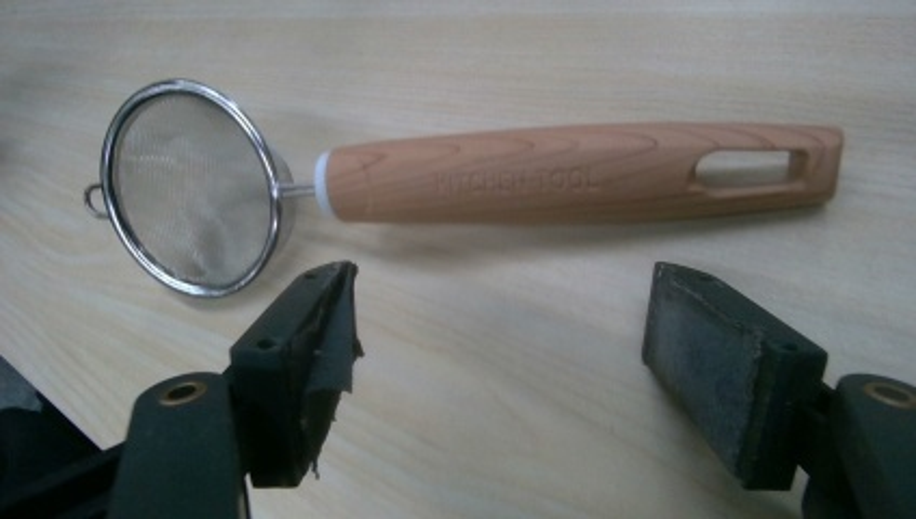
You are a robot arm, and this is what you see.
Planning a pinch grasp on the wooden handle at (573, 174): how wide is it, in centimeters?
2.3 cm
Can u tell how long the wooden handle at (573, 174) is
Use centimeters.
12.5 cm
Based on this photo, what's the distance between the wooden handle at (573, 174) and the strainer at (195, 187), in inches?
5.9 in
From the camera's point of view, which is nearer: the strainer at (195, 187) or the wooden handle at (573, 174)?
the wooden handle
